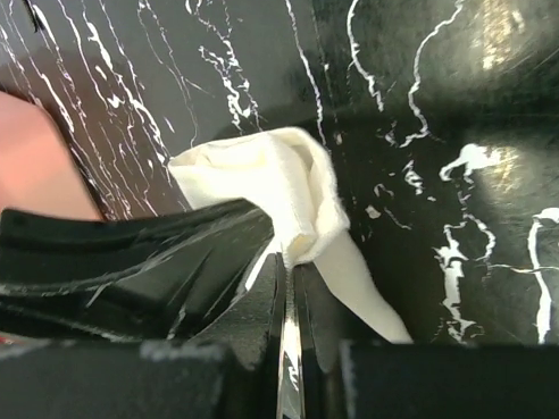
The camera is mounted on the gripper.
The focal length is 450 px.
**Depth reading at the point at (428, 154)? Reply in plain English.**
From the viewpoint of this photo, the point at (428, 154) is 155 mm away.

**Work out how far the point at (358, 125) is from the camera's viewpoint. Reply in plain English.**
From the lens, the point at (358, 125) is about 170 mm away.

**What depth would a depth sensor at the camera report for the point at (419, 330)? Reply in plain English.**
Along the camera's viewing axis, the point at (419, 330) is 213 mm out.

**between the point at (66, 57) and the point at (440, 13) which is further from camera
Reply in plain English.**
Between the point at (440, 13) and the point at (66, 57), the one that lies farther from the camera is the point at (66, 57).

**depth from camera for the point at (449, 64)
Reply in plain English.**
In this image, the depth of the point at (449, 64) is roughly 132 mm.

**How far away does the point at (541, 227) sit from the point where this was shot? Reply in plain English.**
The camera's distance to the point at (541, 227) comes out to 140 mm.

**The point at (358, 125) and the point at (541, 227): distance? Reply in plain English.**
The actual distance between the point at (358, 125) and the point at (541, 227) is close to 73 mm.

